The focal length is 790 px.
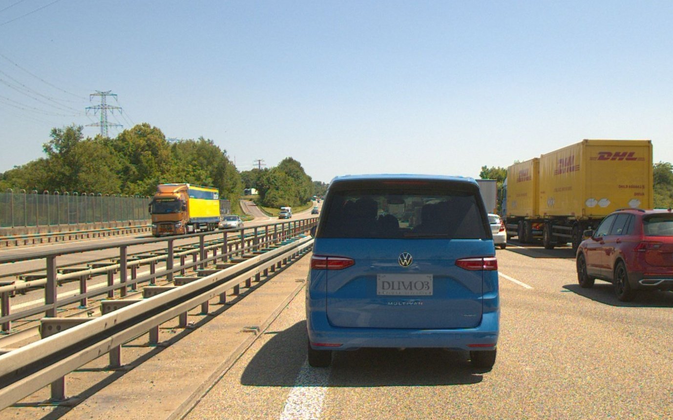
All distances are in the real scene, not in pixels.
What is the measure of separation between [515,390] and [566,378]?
0.81 meters

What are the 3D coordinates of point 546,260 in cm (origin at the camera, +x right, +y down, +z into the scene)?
(689, 159, 2550)

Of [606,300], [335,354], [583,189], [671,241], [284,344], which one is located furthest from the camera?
[583,189]

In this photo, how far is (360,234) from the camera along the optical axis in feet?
23.7

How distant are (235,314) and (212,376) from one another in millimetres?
4323

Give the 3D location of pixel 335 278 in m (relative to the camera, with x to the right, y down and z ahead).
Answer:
(0.00, 0.60, 7.21)

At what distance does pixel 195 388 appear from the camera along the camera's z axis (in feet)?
22.3

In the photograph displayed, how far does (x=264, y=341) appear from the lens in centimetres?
959

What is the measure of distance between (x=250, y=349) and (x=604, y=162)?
21835 mm

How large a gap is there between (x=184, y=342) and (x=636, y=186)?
22.6 metres

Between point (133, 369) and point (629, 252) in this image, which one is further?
point (629, 252)

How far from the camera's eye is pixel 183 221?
66.0 m

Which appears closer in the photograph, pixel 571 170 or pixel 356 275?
pixel 356 275

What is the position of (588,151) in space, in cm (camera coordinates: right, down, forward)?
(907, -200, 2781)

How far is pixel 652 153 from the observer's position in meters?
27.6

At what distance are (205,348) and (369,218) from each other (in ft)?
8.31

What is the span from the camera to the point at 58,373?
5068 mm

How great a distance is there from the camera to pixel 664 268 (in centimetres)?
1308

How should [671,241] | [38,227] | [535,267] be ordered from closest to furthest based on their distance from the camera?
[671,241], [535,267], [38,227]

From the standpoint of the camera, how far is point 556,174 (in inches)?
1253

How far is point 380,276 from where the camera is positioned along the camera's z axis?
7.19m

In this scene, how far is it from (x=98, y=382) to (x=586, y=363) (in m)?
4.70
